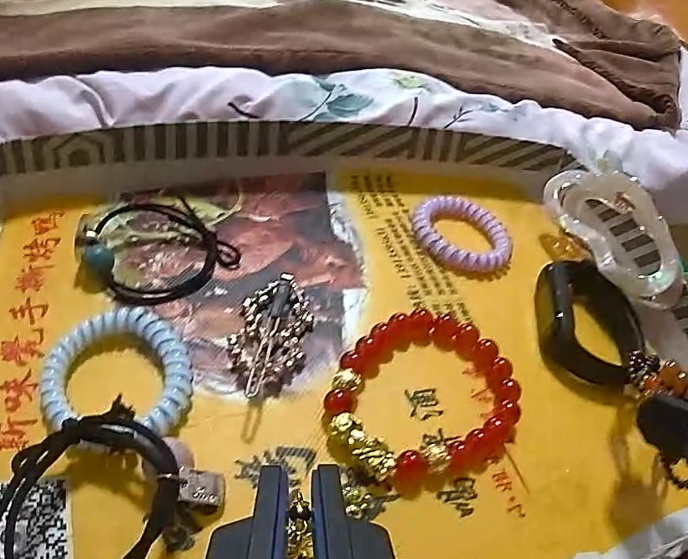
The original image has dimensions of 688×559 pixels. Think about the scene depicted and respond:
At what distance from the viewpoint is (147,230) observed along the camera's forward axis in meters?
0.217

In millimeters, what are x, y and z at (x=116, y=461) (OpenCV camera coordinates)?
(-69, 54, 138)

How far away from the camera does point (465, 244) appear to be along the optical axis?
253mm

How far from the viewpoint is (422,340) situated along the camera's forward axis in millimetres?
197

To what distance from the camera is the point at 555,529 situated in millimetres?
150

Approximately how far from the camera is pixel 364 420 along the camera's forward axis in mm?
166

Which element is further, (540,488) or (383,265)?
(383,265)

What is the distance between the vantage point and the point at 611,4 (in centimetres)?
154.9

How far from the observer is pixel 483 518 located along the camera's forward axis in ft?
0.488

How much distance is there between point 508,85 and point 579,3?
89.2 cm

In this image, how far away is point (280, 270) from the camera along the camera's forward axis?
21.0cm

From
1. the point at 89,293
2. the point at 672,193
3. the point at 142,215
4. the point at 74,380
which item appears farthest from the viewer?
the point at 672,193

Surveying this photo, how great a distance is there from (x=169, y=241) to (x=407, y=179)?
0.449 feet

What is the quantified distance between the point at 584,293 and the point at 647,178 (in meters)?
0.515

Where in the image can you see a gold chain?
(299, 535)

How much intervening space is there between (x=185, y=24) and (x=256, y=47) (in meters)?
0.124

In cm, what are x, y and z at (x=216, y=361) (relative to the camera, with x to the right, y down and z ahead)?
(-4.4, 2.8, 17.2)

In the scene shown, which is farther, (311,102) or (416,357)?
(311,102)
